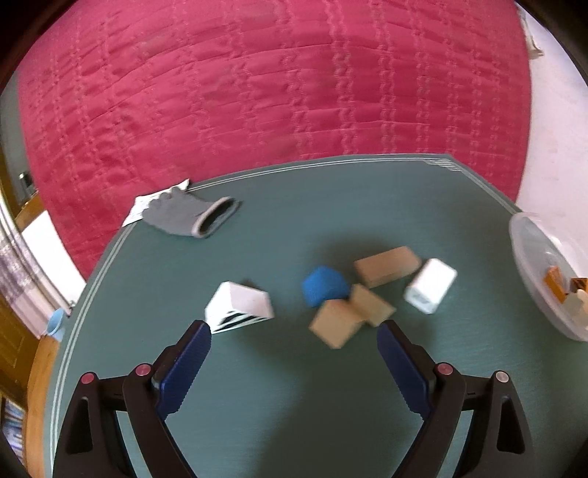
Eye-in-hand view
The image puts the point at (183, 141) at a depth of 39.0 centimeters.
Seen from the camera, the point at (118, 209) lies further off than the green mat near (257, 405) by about 30.8 centimeters.
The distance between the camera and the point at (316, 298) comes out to 19.0 centimeters.
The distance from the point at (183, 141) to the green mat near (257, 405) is 48.2 centimeters.
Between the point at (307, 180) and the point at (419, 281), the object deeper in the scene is the point at (307, 180).
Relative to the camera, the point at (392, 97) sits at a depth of 37.7 centimeters.
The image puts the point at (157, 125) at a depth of 35.5 centimeters.
